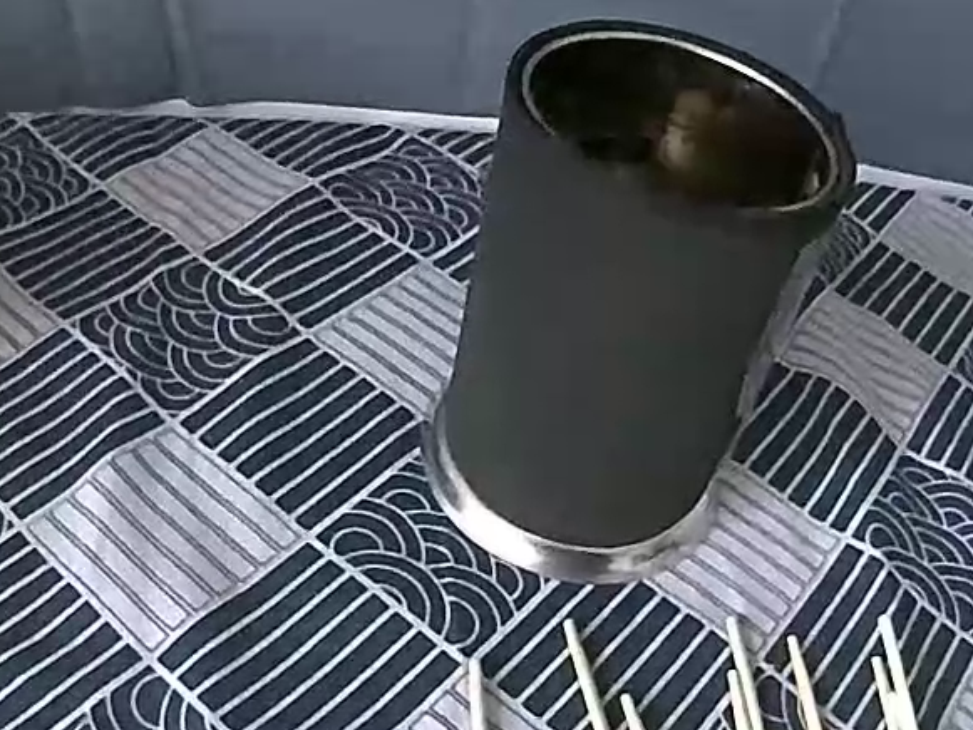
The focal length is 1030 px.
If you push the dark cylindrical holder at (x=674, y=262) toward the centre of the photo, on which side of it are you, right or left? Right
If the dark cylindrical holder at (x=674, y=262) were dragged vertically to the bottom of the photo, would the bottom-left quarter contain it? No
